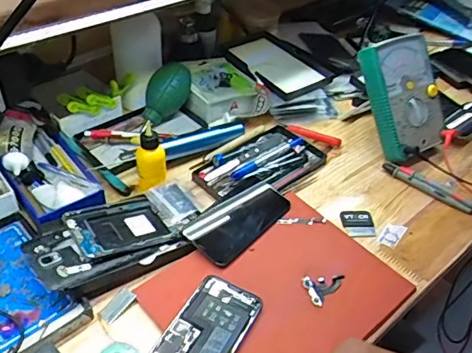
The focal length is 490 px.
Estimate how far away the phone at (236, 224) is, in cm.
59.4
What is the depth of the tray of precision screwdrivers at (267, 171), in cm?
67.8
